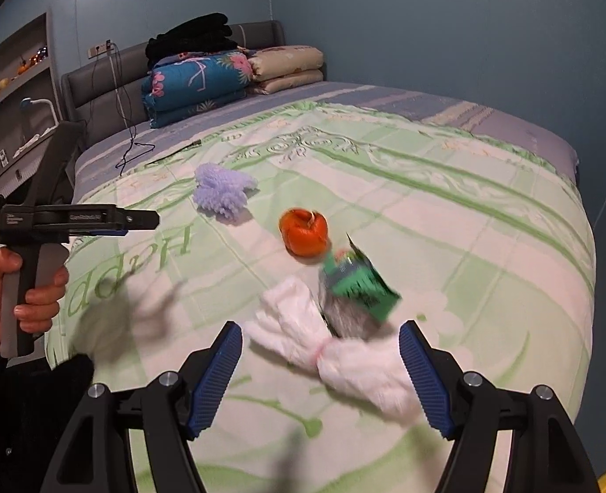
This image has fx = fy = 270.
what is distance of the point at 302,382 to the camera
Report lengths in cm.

18.1 centimeters

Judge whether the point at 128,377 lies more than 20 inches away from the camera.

No

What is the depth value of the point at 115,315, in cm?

24.8 centimeters

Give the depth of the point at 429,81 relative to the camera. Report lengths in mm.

1276 millimeters

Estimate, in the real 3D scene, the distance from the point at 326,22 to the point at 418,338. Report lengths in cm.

222.7 centimeters

